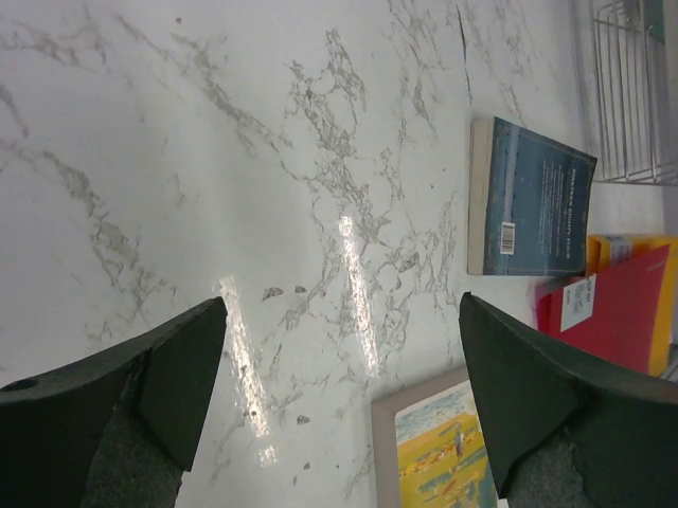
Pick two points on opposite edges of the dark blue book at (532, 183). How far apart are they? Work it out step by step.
Real span: about 14.3 cm
Edges: (529, 274), (534, 132)
Span in the image = sqrt((534 - 529)^2 + (274 - 132)^2) = 142 px
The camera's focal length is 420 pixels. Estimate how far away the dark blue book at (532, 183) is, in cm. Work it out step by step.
Depth = focal length * real span / span in the image = 420 * 14.3 / 142 = 42.3 cm
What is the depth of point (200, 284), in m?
0.245
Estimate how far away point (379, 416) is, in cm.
31.5
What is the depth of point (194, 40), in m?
0.241
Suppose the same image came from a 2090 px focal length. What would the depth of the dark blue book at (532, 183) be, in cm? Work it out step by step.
Depth = focal length * real span / span in the image = 2090 * 14.3 / 142 = 210.5 cm
